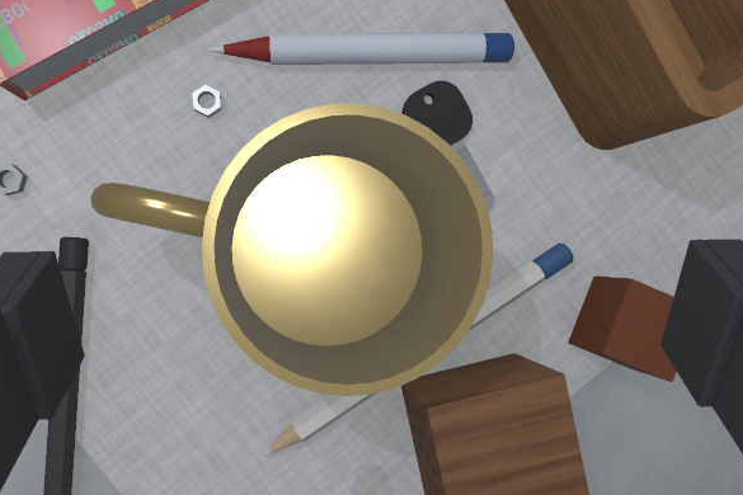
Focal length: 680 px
Input: Which one is the hand closer to, the block located at column 497, row 444 or the pen located at column 374, row 48?
Output: block
Input: Please report the distance between the fingertips and the cube located at column 625, row 325. I need it in centimeters. Digits only.
Output: 16.7
Input: Determine the lateral and vertical displacement of the end effector required to align it with the pencil located at column 67, row 411 in the gripper's own frame. I need it in centimeters. Digits only. Positive means right and up.
Output: -10.2, -11.1
Input: Estimate how far the mug sits to the left or right of the gripper tips. I need it in centimeters. Digits only. Count right as positive.
Output: -0.9
Input: Determine the left-right offset of the pencil located at column 490, row 307 from the fingertips. I need it in centimeters. Digits only. Positive means right.
Output: +4.9
